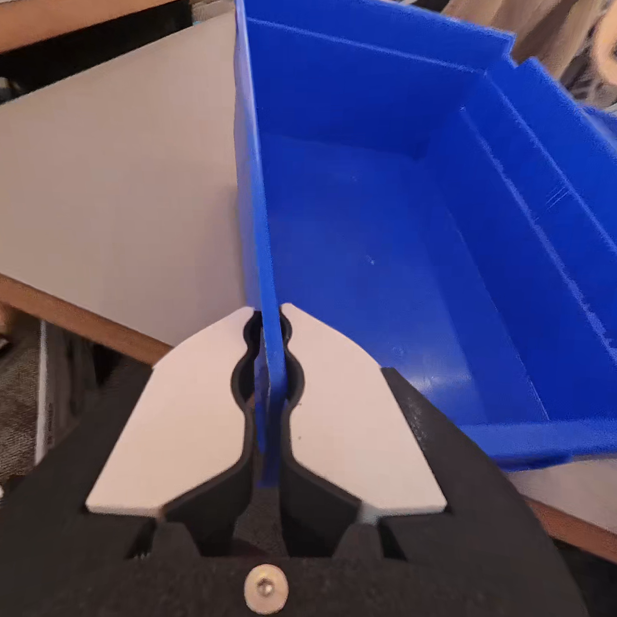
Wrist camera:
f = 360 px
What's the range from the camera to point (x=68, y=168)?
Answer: Roughly 261 millimeters from the viewpoint.
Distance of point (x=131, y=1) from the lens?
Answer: I'd say 436 millimeters.
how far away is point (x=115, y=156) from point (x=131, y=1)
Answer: My estimate is 285 millimeters.
